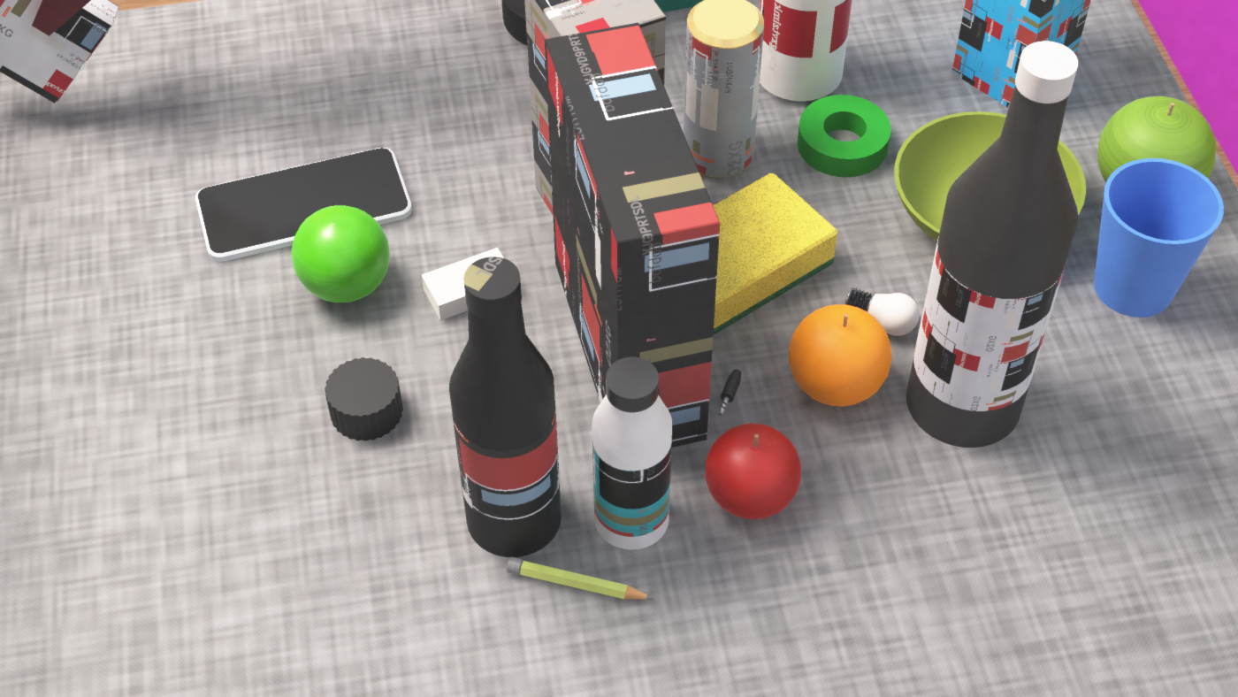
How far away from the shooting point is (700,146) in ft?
4.149

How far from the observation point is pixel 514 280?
92.3 centimetres

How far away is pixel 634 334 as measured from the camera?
1035 mm

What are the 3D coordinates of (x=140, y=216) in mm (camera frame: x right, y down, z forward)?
(-347, -96, 1267)

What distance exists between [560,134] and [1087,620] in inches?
17.27

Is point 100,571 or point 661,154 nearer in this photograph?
point 661,154

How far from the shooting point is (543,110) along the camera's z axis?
119.3cm

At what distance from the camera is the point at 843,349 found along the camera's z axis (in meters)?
1.114

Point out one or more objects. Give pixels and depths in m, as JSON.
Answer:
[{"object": "box", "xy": [631, 219], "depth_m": 0.978}, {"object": "bulb", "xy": [887, 310], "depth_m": 1.177}]

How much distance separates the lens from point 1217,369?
3.859ft

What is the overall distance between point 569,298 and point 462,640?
0.267 meters

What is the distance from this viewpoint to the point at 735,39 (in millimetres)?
1185

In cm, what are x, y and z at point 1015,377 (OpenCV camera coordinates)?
(24.6, 1.8, 108.5)

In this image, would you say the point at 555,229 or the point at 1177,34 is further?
the point at 1177,34

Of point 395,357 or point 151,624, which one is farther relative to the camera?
point 395,357

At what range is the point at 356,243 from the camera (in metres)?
1.170

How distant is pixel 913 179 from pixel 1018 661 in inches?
14.98

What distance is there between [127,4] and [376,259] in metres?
1.730
